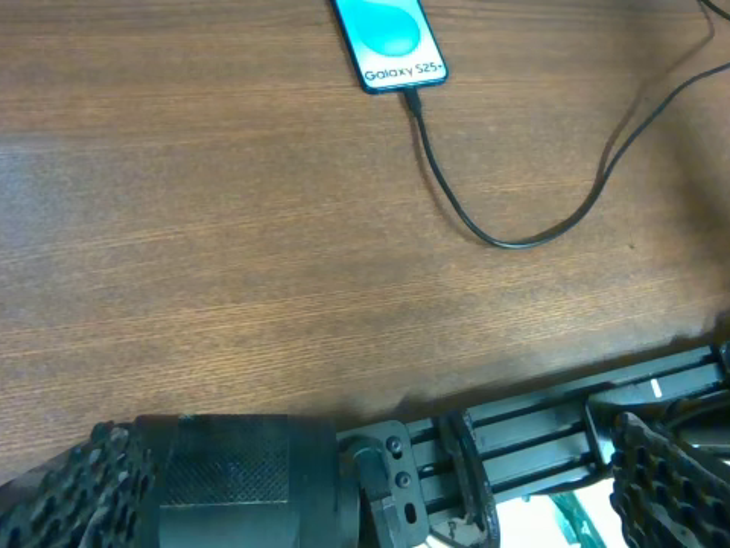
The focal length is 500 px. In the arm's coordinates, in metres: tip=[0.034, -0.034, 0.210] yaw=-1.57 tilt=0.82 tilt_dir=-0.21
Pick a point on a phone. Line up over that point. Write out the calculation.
Phone: pixel (396, 55)
Where the gripper would land: (299, 447)
Gap right in the picture ≈ 0.056 m
Gap up in the picture ≈ 0.303 m
Picture right, in the arm's axes = (cos(yaw), sin(yaw)) = (cos(-1.57), sin(-1.57)) = (0.001, -1.000)
Picture up, in the arm's axes = (-sin(yaw), cos(yaw)) = (1.000, 0.001)
Move = gap right × picture right + gap up × picture up = 0.056 × (0.001, -1.000) + 0.303 × (1.000, 0.001) = (0.303, -0.056) m
New position = tip + move = (0.034, -0.034) + (0.303, -0.056) = (0.337, -0.090) m
Distance to move = √(0.303² + (-0.056)²) = 0.308 m
Already lined up (within 0.02 m)? 0.308 ≥ 0.02, so no
